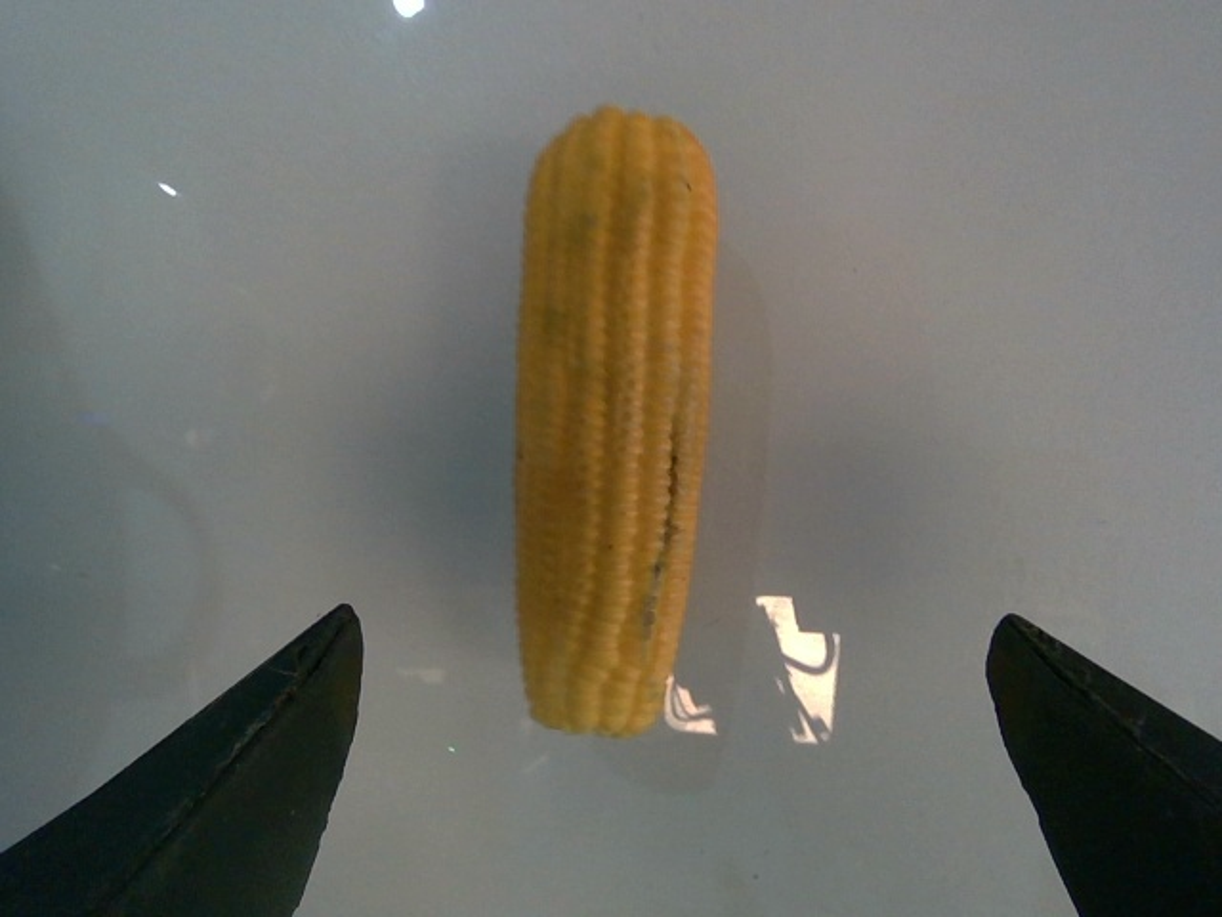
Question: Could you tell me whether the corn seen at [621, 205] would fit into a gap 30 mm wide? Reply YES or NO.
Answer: NO

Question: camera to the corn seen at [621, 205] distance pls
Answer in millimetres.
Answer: 173 mm

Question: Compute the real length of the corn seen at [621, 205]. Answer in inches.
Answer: 5.8 in

